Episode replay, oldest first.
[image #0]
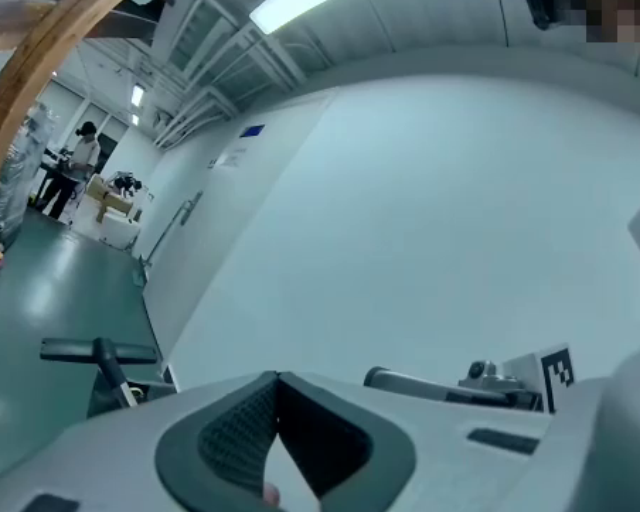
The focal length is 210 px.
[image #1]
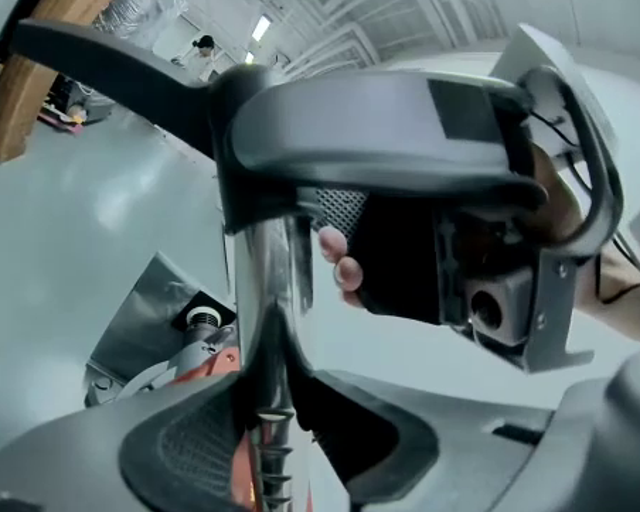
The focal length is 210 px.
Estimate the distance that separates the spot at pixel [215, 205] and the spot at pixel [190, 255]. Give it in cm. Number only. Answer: 109.3
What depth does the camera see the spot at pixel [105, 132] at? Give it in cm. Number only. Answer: 97.3
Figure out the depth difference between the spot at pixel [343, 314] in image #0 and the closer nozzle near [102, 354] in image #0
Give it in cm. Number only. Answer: 39.7
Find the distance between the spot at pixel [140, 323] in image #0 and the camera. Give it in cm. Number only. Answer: 123.1
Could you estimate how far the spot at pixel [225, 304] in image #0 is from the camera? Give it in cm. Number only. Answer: 92.7
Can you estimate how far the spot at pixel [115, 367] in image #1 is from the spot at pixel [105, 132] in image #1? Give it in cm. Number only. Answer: 173.3
